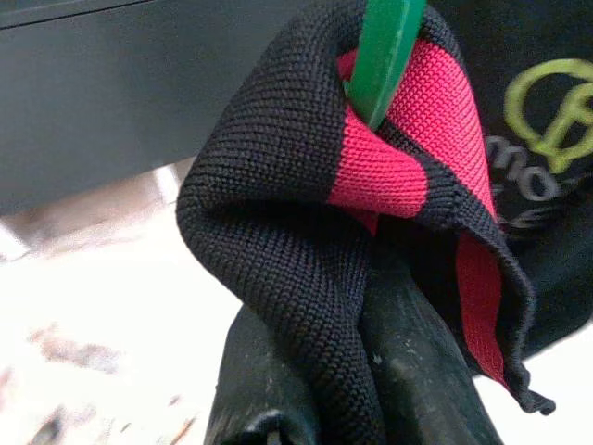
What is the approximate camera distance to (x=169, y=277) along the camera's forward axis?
81.0 cm

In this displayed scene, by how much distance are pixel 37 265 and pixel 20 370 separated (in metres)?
0.24

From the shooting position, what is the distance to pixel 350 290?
0.06 meters

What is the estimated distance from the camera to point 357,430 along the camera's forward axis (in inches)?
2.08

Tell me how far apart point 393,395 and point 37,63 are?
629 mm

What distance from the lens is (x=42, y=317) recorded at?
0.78 metres

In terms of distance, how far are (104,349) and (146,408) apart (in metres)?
0.16

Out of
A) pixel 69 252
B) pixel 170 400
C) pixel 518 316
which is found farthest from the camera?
pixel 69 252

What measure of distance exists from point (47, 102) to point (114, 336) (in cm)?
44.8

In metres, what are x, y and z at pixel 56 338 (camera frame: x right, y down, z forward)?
(-0.491, 0.233, 0.751)

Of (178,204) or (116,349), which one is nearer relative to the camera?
(178,204)

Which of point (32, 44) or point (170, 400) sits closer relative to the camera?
point (32, 44)

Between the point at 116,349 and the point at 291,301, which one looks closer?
the point at 291,301

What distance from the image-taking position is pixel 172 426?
0.64 metres

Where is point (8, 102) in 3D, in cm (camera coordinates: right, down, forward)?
(-40.9, -17.1, 52.4)

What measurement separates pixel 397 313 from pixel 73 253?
97.6cm

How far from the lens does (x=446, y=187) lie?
6.0cm

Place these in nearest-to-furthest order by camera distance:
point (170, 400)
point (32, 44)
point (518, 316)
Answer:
point (518, 316) < point (32, 44) < point (170, 400)

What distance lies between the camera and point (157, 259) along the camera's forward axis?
83.9 cm

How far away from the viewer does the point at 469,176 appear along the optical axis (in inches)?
2.47

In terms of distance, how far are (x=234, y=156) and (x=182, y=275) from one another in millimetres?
801

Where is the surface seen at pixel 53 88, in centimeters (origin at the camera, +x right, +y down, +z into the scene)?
(-35.4, -19.4, 53.4)

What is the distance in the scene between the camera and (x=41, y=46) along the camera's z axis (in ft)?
1.61
